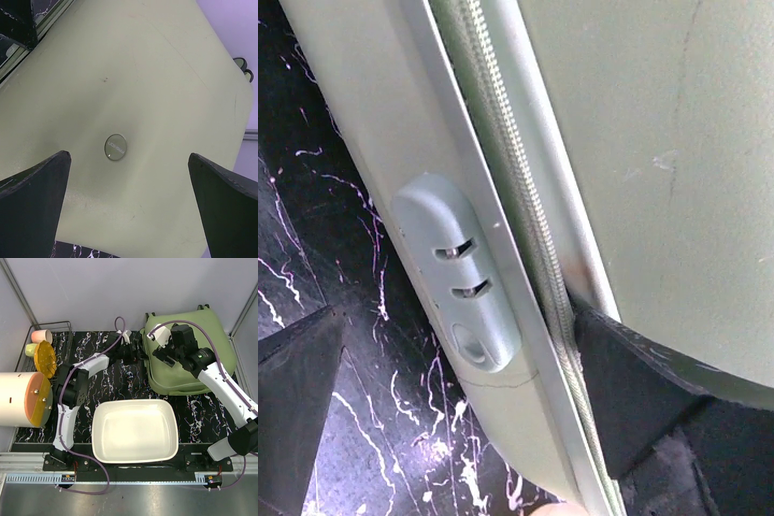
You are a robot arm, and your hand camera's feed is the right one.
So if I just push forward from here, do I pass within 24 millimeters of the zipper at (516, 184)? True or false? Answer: False.
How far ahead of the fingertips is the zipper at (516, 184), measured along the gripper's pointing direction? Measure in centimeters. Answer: 1.5 centimeters.
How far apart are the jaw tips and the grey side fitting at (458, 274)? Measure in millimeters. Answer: 19 millimeters.
